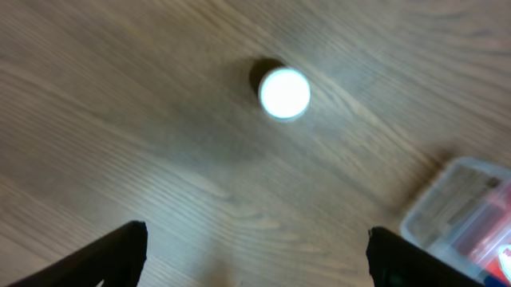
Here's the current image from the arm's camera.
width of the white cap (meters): 0.031
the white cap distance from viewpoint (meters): 0.152
